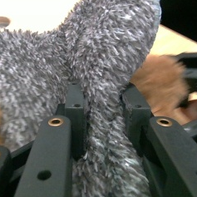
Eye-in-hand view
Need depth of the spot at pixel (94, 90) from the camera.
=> Roughly 0.094 meters
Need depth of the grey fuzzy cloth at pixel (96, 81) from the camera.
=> Roughly 0.094 meters
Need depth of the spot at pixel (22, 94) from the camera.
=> Roughly 0.102 meters
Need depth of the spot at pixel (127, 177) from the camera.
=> Roughly 0.073 meters
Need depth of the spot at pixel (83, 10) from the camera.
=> Roughly 0.123 meters
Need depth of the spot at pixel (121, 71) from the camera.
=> Roughly 0.096 meters
